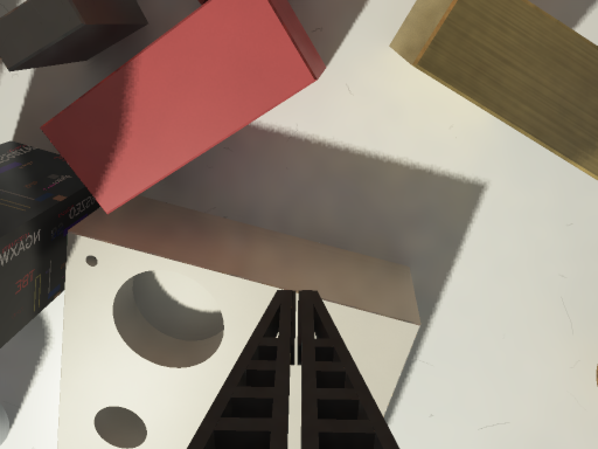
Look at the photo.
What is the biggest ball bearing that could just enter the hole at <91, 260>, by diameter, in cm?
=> approximately 0.5 cm
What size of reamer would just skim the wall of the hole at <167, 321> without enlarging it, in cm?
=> approximately 4.9 cm
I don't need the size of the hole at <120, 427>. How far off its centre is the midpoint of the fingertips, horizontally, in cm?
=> approximately 14.1 cm
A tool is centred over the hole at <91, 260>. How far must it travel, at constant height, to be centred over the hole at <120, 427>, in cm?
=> approximately 9.0 cm
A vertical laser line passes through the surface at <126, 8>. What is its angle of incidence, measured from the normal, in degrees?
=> approximately 90 degrees
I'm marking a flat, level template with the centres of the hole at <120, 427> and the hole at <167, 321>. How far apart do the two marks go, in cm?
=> approximately 7.0 cm
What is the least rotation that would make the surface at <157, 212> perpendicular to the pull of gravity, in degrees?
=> approximately 90 degrees
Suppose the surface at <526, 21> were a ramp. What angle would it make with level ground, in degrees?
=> approximately 0 degrees
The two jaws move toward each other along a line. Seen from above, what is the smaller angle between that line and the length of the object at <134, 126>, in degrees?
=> approximately 33 degrees
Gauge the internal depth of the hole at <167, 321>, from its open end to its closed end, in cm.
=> approximately 2.1 cm
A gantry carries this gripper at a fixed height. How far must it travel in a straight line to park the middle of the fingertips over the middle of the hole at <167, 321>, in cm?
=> approximately 7.6 cm
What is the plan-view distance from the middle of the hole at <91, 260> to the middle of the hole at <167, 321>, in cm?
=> approximately 4.0 cm
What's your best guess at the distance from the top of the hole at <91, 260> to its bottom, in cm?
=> approximately 0.6 cm
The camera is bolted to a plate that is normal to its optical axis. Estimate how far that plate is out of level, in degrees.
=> approximately 23 degrees
